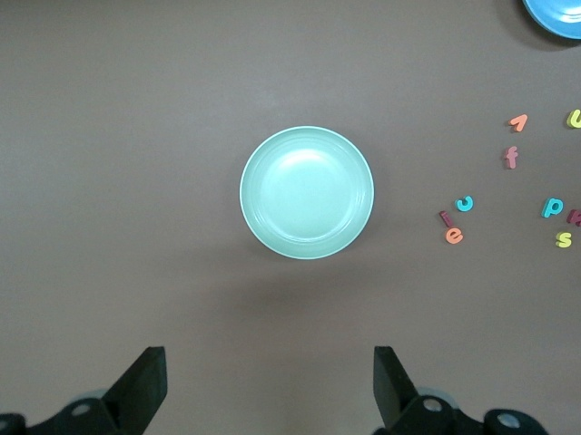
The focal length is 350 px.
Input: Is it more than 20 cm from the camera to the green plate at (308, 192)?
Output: Yep
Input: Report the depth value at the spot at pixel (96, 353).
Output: Approx. 57.8 cm
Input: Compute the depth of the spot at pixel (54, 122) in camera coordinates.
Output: Approx. 51.7 cm
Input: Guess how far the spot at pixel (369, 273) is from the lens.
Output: Approx. 56.4 cm
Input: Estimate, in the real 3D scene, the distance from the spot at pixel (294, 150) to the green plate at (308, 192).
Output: Approx. 6.6 cm
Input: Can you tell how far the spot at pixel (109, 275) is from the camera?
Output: Approx. 55.7 cm
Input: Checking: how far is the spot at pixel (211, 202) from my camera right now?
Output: Approx. 54.1 cm
